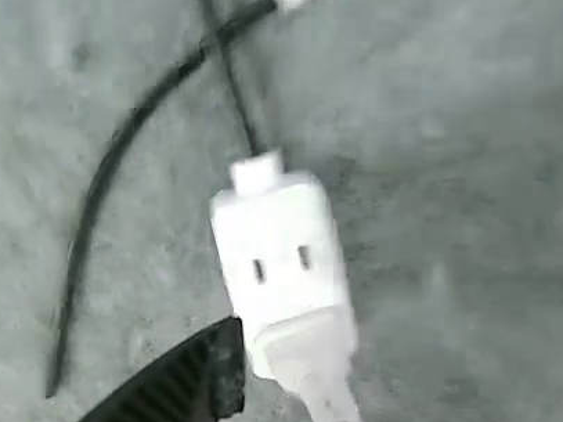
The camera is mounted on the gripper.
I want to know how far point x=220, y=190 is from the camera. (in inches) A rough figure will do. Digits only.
6

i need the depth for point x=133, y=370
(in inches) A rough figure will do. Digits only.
7

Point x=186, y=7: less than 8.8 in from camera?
yes

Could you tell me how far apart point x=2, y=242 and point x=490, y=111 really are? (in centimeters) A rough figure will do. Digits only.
13

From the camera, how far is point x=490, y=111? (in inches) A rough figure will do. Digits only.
6

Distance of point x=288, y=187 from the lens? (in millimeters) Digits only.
139

